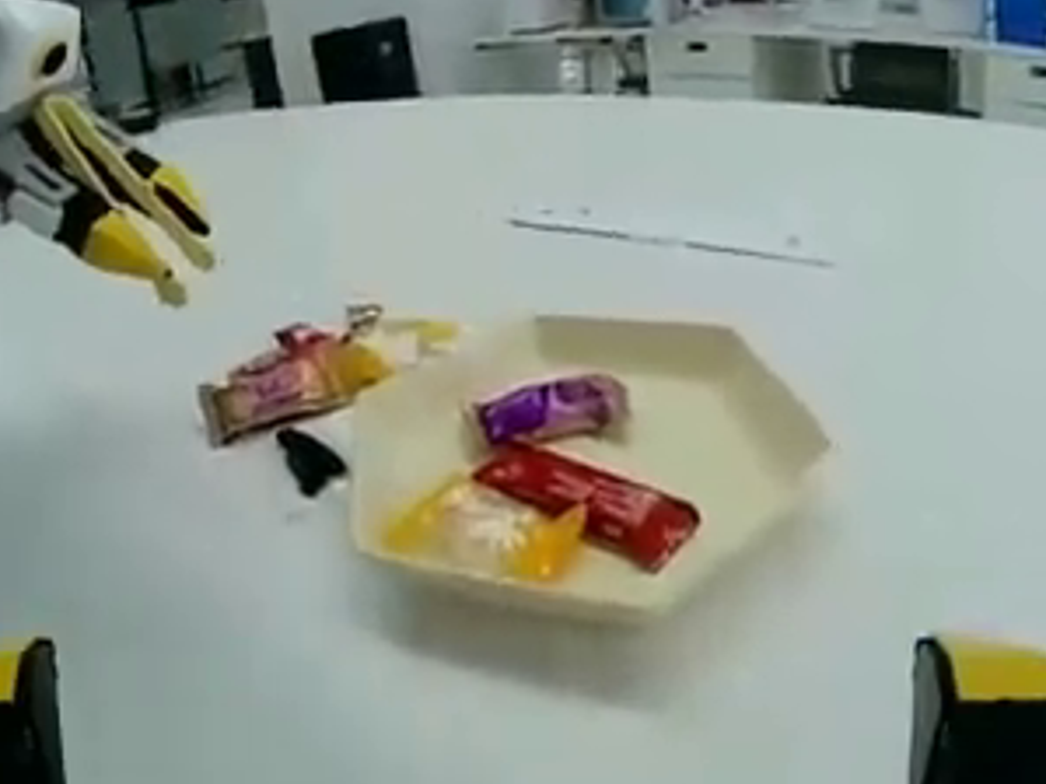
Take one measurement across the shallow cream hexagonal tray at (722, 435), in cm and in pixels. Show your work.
Actual size: about 19.9 cm
Edges: (356, 455), (803, 481)
Size in pixels = sqrt((803 - 356)^2 + (481 - 455)^2) = 448 px
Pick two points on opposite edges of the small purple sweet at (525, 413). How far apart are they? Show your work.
Actual size: about 7.4 cm
Edges: (472, 422), (624, 397)
Size in pixels = sqrt((624 - 472)^2 + (422 - 397)^2) = 154 px
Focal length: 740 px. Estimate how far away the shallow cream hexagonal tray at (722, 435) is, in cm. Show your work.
Depth = focal length * actual size / size in pixels = 740 * 19.9 / 448 = 32.9 cm
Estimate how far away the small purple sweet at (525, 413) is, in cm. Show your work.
Depth = focal length * actual size / size in pixels = 740 * 7.4 / 154 = 35.6 cm
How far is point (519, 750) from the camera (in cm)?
20.9
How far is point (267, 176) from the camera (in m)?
1.029
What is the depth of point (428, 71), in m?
2.992
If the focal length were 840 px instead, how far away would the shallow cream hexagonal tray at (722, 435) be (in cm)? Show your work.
Depth = focal length * actual size / size in pixels = 840 * 19.9 / 448 = 37.3 cm
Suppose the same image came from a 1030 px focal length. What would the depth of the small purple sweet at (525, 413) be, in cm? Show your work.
Depth = focal length * actual size / size in pixels = 1030 * 7.4 / 154 = 49.5 cm
